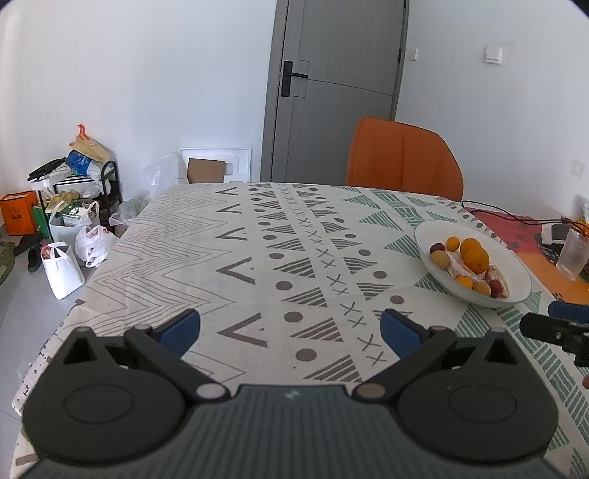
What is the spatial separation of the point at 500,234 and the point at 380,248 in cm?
40.1

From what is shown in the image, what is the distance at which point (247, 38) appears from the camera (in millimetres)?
1274

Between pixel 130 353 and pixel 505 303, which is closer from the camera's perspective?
pixel 130 353

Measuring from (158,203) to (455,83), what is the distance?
1453mm

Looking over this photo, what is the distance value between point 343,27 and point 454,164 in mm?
1209

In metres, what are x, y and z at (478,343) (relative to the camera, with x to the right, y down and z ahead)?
(0.065, 0.034, 0.075)

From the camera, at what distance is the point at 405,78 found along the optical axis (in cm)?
147.3

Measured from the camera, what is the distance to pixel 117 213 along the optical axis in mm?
1435

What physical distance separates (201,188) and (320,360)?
1.398 ft

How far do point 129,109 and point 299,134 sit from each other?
113.0 centimetres

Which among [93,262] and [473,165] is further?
[93,262]

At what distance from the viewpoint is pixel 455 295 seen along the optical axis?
29.9 cm

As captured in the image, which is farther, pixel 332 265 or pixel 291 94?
pixel 291 94

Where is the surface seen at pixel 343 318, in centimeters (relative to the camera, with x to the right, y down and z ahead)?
(5.2, 7.4, 26.8)

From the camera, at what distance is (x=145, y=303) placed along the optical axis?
24.9 cm

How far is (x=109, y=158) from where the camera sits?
141.4 centimetres

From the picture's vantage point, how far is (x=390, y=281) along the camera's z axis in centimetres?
32.6

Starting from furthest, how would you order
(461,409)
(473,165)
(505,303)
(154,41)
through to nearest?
(154,41) > (473,165) > (505,303) > (461,409)

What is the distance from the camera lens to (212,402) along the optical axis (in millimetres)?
55

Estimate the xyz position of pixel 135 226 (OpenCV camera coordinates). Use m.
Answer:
(-0.242, -0.030, 0.374)

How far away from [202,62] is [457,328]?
174.7 centimetres

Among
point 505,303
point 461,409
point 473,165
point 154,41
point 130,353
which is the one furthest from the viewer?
point 154,41

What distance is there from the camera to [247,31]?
124.9 cm
